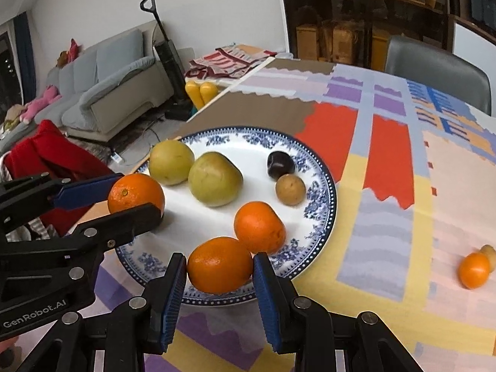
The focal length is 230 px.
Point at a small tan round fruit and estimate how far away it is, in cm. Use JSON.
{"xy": [290, 187], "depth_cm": 19.1}
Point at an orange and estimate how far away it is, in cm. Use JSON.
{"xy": [220, 264], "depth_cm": 11.0}
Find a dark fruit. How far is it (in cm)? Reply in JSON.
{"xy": [281, 164], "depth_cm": 21.3}
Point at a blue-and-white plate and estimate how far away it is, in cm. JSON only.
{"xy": [189, 223], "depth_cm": 21.2}
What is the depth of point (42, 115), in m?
2.304
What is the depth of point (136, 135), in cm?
191.2
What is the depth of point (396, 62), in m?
0.389
